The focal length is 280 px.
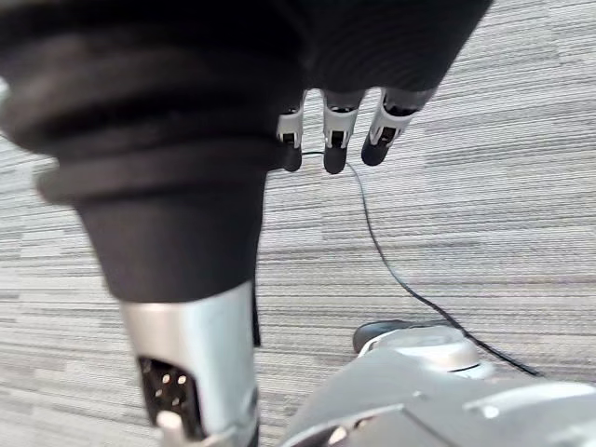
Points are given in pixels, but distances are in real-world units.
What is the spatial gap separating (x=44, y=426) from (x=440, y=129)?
1.342 meters

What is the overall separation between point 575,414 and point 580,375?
47.5 cm

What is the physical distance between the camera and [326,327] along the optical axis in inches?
23.14

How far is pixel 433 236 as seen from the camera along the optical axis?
21.84 inches

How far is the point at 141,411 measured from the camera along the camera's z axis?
2.322ft

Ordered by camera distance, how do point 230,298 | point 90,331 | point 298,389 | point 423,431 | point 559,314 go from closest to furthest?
point 230,298, point 423,431, point 559,314, point 298,389, point 90,331

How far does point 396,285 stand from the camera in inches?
21.97

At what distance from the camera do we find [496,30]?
603 mm

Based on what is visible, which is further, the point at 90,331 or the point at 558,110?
the point at 90,331

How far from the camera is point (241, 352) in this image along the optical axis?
0.065m

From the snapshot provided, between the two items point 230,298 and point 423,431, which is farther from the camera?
point 423,431

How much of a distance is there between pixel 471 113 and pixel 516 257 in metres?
0.307

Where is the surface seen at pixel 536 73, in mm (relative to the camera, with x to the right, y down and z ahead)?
(501, -326, 558)

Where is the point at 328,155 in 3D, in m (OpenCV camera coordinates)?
(0.026, -0.053, 0.190)

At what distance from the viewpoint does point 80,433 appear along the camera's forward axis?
766mm

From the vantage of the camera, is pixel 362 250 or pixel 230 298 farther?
pixel 362 250

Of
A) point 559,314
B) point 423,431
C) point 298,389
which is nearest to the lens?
point 423,431

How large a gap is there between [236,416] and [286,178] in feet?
2.163

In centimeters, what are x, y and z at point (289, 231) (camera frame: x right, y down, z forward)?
(-0.1, -0.6, 66.5)

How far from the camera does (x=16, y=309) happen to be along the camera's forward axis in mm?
970

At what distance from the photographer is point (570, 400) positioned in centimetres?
13.4

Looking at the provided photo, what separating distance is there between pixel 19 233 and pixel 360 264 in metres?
1.259
